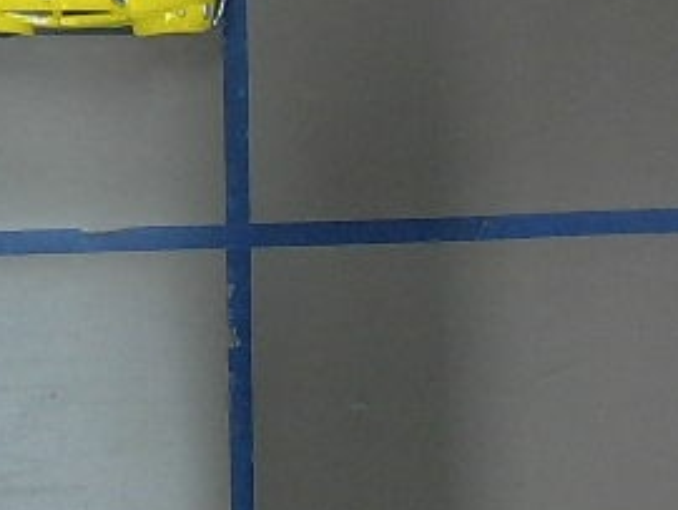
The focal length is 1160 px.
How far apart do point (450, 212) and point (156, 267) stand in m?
0.124

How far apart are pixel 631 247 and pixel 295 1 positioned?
174 mm

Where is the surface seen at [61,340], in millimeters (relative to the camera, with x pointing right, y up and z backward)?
(-115, -35, -474)

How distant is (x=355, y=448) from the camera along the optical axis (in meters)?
0.498

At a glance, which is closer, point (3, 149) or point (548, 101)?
point (3, 149)

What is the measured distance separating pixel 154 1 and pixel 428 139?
0.125 m

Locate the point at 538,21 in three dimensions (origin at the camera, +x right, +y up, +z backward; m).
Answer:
(0.079, 0.094, -0.486)

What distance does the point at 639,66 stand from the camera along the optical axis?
49.5 cm

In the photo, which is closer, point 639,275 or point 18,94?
point 18,94

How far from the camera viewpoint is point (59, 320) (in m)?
0.473

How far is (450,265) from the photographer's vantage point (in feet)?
1.621

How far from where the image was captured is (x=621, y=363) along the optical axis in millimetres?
510

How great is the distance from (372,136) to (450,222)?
0.048m

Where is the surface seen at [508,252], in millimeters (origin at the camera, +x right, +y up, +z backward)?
(70, 1, -497)

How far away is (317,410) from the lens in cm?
49.4

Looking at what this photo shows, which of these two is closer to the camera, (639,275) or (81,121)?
(81,121)

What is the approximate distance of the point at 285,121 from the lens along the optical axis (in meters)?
0.477

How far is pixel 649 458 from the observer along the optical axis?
0.518 m

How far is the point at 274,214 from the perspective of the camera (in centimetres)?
48.1

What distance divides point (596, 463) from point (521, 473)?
0.033 metres
